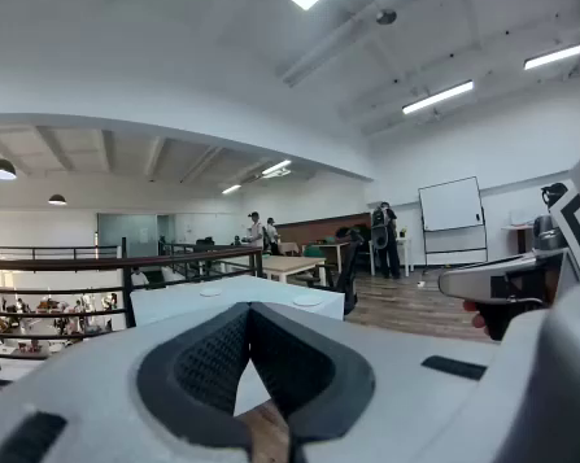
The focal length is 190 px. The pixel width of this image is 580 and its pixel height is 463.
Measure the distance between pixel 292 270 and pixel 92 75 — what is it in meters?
2.763

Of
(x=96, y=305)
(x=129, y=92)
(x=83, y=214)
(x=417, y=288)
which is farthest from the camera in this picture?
(x=83, y=214)

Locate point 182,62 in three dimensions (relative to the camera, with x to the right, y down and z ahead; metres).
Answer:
(-1.072, -1.806, 1.416)

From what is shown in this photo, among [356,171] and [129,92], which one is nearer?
[129,92]

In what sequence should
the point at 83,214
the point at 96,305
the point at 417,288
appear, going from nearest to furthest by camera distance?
the point at 417,288
the point at 96,305
the point at 83,214

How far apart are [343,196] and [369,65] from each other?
3221 millimetres

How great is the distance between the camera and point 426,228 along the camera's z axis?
3865 mm

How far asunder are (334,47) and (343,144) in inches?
70.34

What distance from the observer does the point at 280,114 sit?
2.418 metres

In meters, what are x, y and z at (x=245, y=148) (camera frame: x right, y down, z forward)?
(-0.486, -0.958, 2.082)

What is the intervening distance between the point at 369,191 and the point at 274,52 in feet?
11.845

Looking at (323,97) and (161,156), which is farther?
(161,156)

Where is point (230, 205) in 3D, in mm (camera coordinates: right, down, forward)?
(-1957, -847, 6211)

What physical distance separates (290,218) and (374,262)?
9.664ft

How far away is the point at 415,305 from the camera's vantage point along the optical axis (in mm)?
2469

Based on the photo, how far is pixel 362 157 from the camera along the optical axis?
411.7 centimetres

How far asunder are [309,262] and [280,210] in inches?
159.85

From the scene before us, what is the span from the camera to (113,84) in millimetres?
957

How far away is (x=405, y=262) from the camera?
154.09 inches

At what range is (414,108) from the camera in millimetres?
2661

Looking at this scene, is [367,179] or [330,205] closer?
[367,179]

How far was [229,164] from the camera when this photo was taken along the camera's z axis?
18.660 feet

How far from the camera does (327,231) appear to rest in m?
5.630
